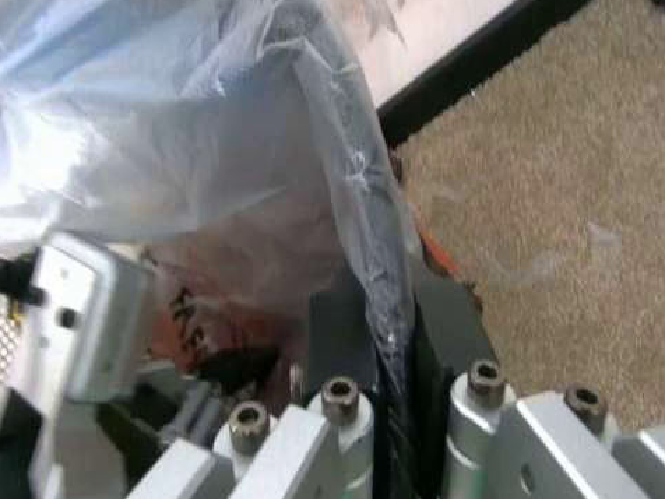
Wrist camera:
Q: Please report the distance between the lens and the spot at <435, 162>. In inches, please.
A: 19.9
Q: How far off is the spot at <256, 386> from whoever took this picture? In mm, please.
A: 253
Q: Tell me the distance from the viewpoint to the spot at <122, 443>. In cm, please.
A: 16.7
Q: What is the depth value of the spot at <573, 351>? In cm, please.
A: 36.9
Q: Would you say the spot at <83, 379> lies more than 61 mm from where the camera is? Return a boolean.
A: True
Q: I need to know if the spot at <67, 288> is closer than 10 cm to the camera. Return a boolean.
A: False
